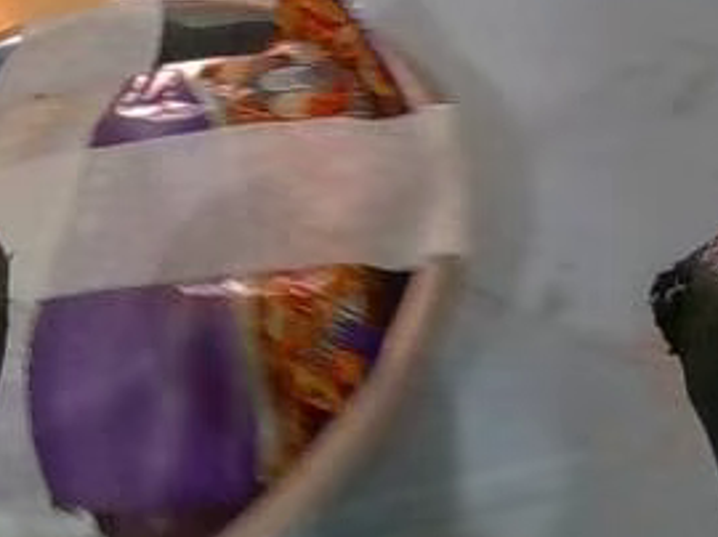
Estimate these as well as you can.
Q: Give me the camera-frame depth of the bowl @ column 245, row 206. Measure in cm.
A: about 16.6 centimetres
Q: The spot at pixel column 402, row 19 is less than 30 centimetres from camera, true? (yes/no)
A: yes
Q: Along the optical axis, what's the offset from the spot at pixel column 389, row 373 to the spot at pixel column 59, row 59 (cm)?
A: about 8.0 centimetres
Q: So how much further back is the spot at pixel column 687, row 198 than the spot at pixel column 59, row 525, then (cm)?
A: about 3.6 centimetres
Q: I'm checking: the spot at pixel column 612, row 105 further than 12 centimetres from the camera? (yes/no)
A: yes
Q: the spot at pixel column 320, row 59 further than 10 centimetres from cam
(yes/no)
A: yes
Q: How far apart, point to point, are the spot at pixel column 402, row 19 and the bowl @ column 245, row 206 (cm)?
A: about 9.6 centimetres
